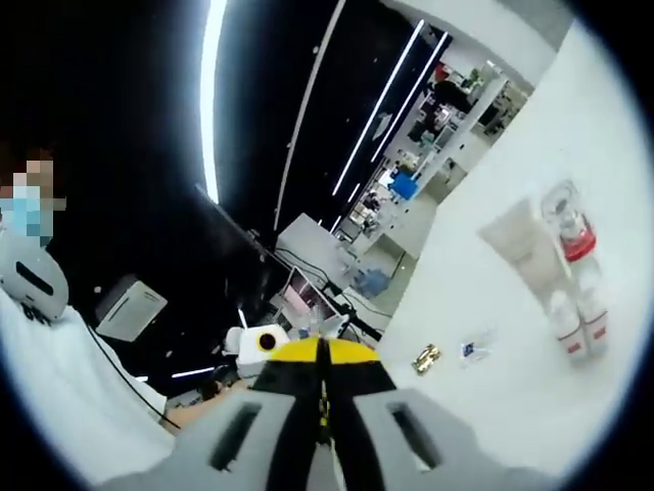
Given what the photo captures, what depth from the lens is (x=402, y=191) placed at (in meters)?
2.803

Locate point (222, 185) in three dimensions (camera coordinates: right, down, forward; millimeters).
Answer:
(-1359, -778, 2539)

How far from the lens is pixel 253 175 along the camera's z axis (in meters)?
2.918

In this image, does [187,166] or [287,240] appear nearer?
[187,166]

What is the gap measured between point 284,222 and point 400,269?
2743 mm

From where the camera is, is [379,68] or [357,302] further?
[379,68]

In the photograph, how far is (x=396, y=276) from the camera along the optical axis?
3.411m

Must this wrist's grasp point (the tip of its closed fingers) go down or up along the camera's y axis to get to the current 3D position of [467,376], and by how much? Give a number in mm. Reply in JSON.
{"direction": "down", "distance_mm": 145}

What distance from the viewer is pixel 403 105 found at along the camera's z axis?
4157 mm

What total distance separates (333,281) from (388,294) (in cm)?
138.8

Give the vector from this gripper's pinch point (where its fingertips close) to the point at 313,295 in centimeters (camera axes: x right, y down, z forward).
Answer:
(-5.3, 12.1, 60.6)

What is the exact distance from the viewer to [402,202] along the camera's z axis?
10.000 ft

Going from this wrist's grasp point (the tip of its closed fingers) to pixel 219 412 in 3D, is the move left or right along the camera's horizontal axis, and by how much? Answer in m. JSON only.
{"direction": "left", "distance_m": 0.043}

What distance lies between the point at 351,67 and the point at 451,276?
3.546 m

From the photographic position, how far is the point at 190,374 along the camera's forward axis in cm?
340.8

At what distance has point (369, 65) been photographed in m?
2.749

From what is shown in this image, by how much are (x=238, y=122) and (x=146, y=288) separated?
2249 millimetres

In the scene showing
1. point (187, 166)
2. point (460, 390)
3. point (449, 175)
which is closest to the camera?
point (460, 390)

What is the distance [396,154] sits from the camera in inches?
196.46

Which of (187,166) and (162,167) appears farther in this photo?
(187,166)

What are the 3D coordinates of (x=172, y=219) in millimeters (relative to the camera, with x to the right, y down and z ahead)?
(-1792, -294, 2047)

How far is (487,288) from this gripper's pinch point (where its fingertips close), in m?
0.364

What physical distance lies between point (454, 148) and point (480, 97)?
4.282 feet

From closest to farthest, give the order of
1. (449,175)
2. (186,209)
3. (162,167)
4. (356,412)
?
(356,412)
(162,167)
(186,209)
(449,175)

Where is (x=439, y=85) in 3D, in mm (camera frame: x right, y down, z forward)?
(2009, -2783, 2579)

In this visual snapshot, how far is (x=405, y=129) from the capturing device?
4.489 m

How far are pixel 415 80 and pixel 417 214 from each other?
12.275ft
